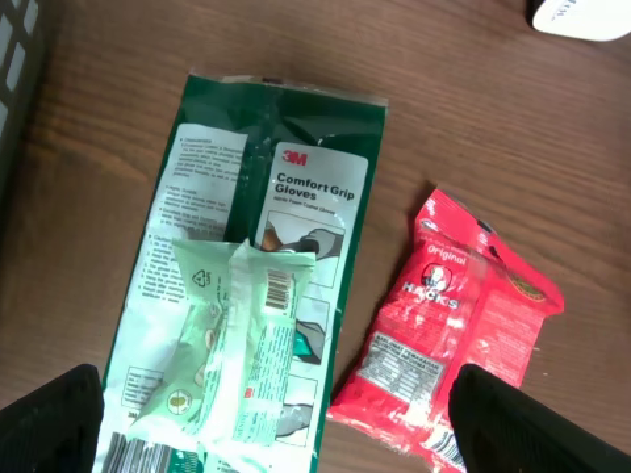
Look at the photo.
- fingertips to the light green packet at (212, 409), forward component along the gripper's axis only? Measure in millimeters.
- The light green packet at (212, 409): 85 millimeters.
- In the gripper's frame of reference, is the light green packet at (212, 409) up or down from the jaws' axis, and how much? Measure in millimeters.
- The light green packet at (212, 409) is 101 millimeters down.
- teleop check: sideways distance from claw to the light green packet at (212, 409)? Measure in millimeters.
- About 30 millimeters to the left, I think.
